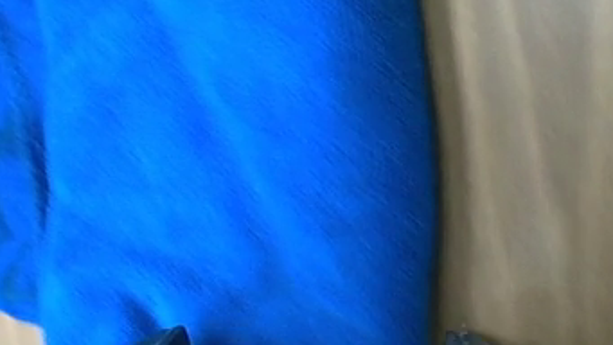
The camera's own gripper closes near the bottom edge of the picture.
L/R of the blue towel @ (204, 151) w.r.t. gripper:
left
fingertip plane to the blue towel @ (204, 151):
3 centimeters
